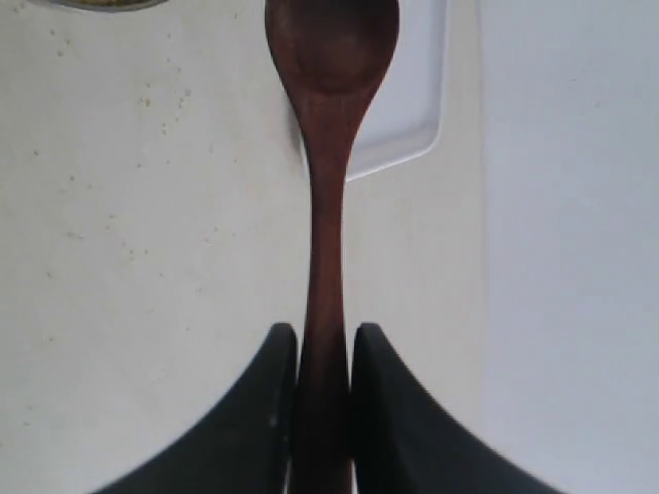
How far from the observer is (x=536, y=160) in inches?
22.40

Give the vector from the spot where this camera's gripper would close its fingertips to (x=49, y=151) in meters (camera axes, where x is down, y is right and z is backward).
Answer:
(-0.071, -0.144, -0.147)

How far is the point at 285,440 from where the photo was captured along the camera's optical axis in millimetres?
85

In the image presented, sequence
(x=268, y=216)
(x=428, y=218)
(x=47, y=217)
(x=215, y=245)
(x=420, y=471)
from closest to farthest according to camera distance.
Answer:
(x=420, y=471) < (x=47, y=217) < (x=215, y=245) < (x=268, y=216) < (x=428, y=218)

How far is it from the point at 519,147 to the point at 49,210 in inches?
19.00

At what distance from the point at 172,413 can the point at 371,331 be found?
30.7 centimetres

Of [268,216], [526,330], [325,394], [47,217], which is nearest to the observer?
[325,394]

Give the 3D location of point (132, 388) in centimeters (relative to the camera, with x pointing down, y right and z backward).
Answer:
(10.8, -12.9, -33.9)

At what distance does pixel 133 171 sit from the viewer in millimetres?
302

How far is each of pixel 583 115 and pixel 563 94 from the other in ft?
0.095

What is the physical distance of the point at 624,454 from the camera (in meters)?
0.687

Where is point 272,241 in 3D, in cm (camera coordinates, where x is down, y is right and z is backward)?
(1.2, -4.3, -39.8)

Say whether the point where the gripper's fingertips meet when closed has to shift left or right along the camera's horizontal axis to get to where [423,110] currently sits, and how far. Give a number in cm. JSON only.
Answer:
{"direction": "right", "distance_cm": 9.5}

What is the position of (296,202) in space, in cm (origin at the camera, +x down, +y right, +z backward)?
(-1.9, -2.5, -40.6)

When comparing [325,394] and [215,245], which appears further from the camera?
[215,245]

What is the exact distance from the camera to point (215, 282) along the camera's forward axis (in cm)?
36.8

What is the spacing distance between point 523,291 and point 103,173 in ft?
1.844

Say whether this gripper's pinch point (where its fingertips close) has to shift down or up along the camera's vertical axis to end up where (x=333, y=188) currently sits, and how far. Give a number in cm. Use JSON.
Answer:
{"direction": "up", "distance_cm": 4.1}

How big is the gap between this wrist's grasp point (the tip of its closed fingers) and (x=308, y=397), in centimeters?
2.1

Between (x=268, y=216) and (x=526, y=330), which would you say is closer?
(x=268, y=216)

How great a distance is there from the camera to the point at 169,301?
34.3 cm

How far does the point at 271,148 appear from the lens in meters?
0.374

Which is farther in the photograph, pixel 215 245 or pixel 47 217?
pixel 215 245

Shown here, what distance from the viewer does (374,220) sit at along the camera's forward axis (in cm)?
49.1

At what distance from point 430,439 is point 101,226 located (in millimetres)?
268

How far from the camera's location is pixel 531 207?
60.5cm

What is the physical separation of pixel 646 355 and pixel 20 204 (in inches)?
25.14
